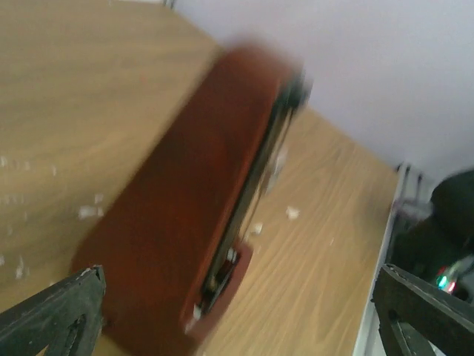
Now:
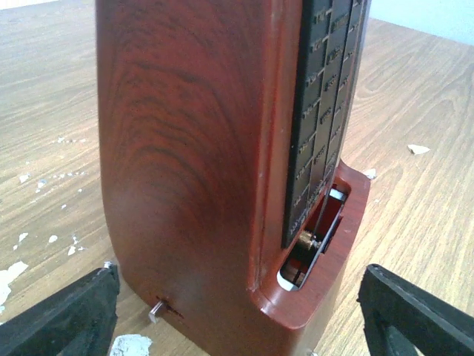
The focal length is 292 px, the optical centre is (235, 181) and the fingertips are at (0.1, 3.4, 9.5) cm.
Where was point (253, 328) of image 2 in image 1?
[173, 340]
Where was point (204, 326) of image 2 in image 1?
[137, 337]
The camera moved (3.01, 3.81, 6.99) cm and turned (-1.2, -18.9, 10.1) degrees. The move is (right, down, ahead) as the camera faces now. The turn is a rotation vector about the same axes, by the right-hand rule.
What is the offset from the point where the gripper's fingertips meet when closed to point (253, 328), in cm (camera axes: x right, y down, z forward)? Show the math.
Same point in image 1: (173, 340)
Lens distortion: small
Corrected for the turn = (173, 340) rotated by (1.2, 18.9, -10.1) degrees = (298, 332)
Shift in x = 298 − 253 = 45 px
Pixels from centre = 298 − 235 = 63 px
Depth = (focal length × move right − pixels from centre × move ahead) ÷ shift = (292 × 3.01 − 63 × 6.99) ÷ 45 = (878.92 − 440.37) ÷ 45 = 438.55 ÷ 45 = 9.7 cm
Right of the camera = (x − centre x) × depth ÷ focal length = (253 − 235) × 9.7 ÷ 292 = 0.6 cm
Down from the camera = (y − centre y) × depth ÷ focal length = (328 − 181) × 9.7 ÷ 292 = 4.9 cm
Offset = (right, down, depth) − fingertips = (0.6, 4.9, 9.7) − (0.1, 3.4, 9.5) = (0.5, 1.5, 0.2) cm
Between the fingers? maybe
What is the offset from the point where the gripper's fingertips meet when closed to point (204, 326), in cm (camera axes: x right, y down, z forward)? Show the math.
Same point in image 1: (137, 337)
Lens distortion: small
Corrected for the turn = (137, 337) rotated by (1.2, 18.9, -10.1) degrees = (263, 329)
Shift in x = 263 − 204 = 59 px
Pixels from centre = 263 − 235 = 28 px
Depth = (focal length × move right − pixels from centre × move ahead) ÷ shift = (292 × 3.01 − 28 × 6.99) ÷ 59 = (878.92 − 195.72) ÷ 59 = 683.2 ÷ 59 = 11.6 cm
Right of the camera = (x − centre x) × depth ÷ focal length = (204 − 235) × 11.6 ÷ 292 = -1.2 cm
Down from the camera = (y − centre y) × depth ÷ focal length = (326 − 181) × 11.6 ÷ 292 = 5.8 cm
Offset = (right, down, depth) − fingertips = (-1.2, 5.8, 11.6) − (0.1, 3.4, 9.5) = (-1.3, 2.4, 2.1) cm
Between the fingers? no
